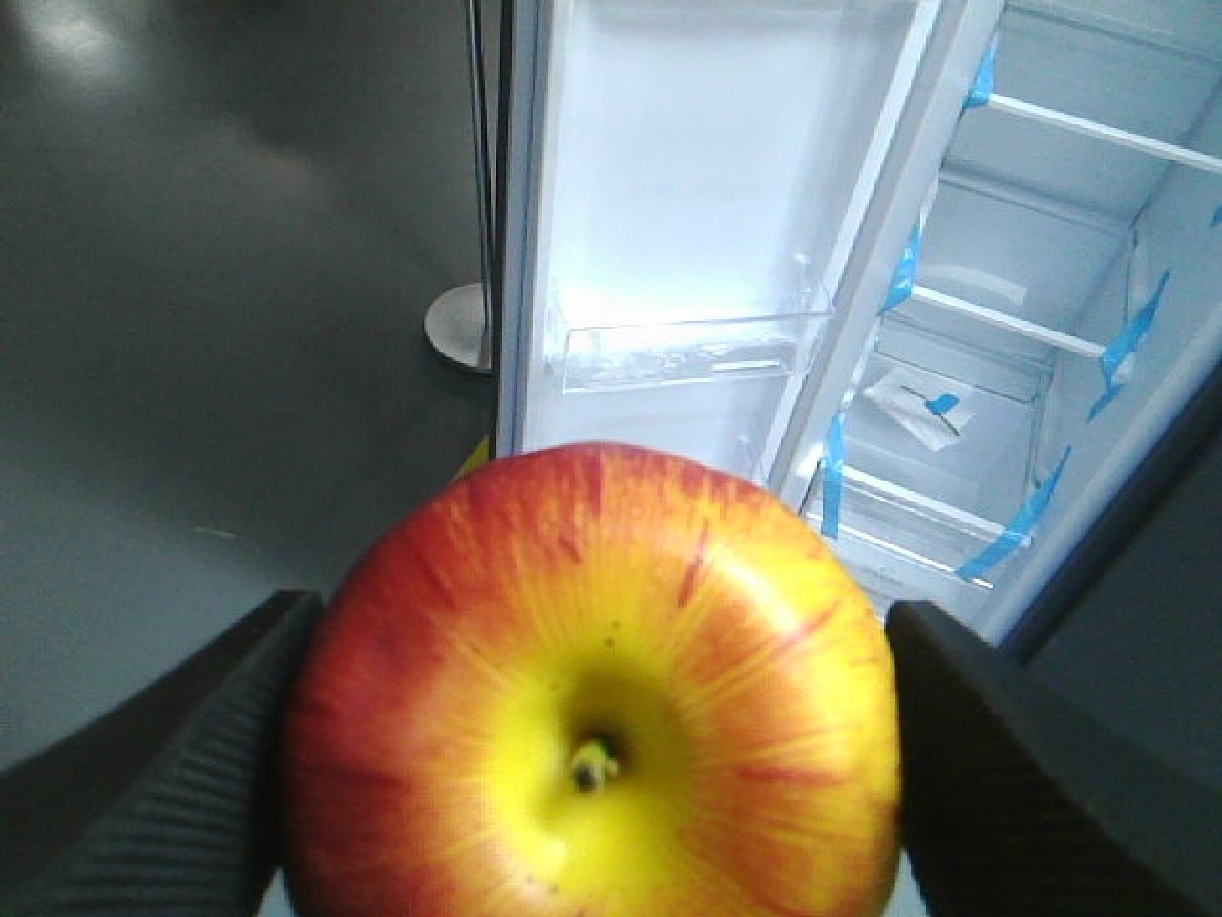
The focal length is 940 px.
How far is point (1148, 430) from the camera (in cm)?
104.6
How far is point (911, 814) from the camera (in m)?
0.102
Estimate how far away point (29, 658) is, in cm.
139.6
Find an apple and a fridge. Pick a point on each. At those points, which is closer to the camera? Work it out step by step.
Apple: pixel (596, 692), depth ≈ 9.7 cm
Fridge: pixel (867, 256), depth ≈ 96.9 cm
Comparison: 9.7 < 96.9
Closer: apple
